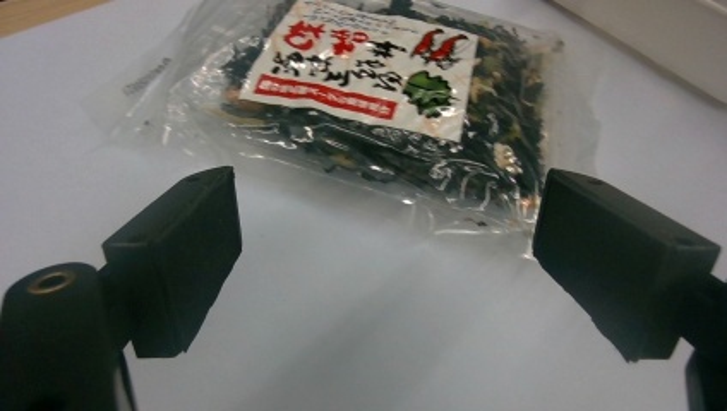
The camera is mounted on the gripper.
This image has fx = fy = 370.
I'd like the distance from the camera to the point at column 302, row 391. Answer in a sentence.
Seen from the camera, the point at column 302, row 391 lies at a depth of 149 mm.

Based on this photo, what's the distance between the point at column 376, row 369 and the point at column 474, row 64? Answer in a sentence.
In the real scene, the point at column 376, row 369 and the point at column 474, row 64 are separated by 173 mm, point to point.

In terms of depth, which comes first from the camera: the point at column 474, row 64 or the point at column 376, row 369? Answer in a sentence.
Weighing the point at column 474, row 64 against the point at column 376, row 369 for camera distance, the nearer is the point at column 376, row 369.

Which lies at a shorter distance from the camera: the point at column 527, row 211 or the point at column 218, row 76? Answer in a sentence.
Depth-wise, of the point at column 527, row 211 and the point at column 218, row 76, the nearer is the point at column 527, row 211.

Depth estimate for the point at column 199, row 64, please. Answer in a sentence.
Measured from the camera, the point at column 199, row 64 is 214 mm away.

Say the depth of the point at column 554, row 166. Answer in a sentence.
Looking through the camera, the point at column 554, row 166 is about 197 mm away.

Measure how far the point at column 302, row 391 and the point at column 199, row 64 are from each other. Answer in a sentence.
The direct distance between the point at column 302, row 391 and the point at column 199, row 64 works out to 183 mm.

